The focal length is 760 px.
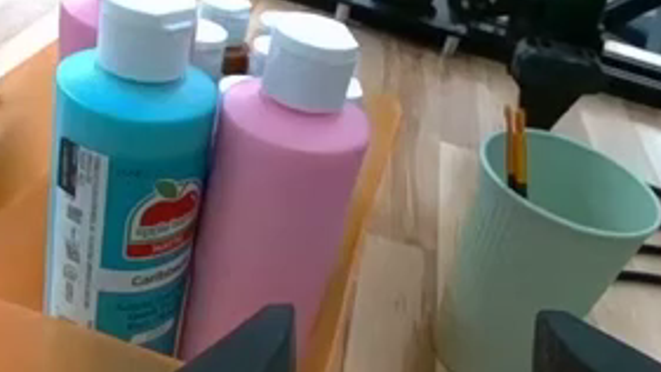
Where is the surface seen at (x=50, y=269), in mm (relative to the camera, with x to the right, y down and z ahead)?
(-96, 29, 262)

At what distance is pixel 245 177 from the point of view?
23.7 centimetres

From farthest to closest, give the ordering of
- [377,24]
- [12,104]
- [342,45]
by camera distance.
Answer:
[377,24]
[12,104]
[342,45]

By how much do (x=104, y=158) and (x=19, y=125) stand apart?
0.590 feet

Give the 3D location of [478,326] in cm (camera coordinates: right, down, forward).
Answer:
(6.8, 6.4, 34.5)

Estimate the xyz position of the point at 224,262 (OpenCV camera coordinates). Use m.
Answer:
(-0.035, 0.026, 0.257)

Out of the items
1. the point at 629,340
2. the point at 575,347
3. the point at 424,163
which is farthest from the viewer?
the point at 424,163

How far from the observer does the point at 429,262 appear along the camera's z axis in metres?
0.437

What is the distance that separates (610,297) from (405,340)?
0.151 m

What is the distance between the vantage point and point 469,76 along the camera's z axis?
0.696 metres

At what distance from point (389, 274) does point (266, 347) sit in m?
0.333

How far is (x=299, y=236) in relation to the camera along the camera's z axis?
24.7 centimetres

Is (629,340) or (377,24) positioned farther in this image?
(377,24)

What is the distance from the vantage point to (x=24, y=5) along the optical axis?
23.27 inches

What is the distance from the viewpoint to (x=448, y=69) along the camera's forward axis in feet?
2.297

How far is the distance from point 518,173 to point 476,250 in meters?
0.042

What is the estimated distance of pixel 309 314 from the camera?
0.891 ft

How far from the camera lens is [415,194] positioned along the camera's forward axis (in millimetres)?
498

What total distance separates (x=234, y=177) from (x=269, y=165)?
15mm

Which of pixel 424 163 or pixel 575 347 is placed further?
pixel 424 163

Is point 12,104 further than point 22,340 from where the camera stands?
Yes

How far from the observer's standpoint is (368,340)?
0.371m

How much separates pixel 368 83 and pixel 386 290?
0.263m
